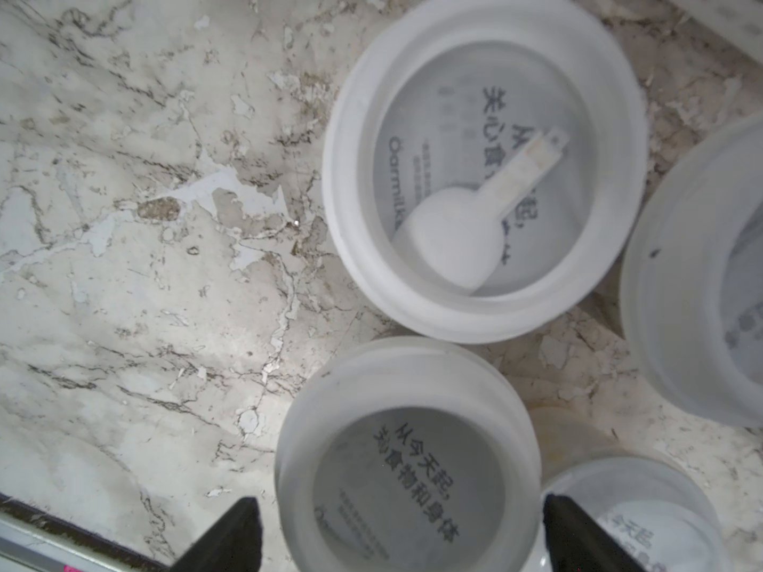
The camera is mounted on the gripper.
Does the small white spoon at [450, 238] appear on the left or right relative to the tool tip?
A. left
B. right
B
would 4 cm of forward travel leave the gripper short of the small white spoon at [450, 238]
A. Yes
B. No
B
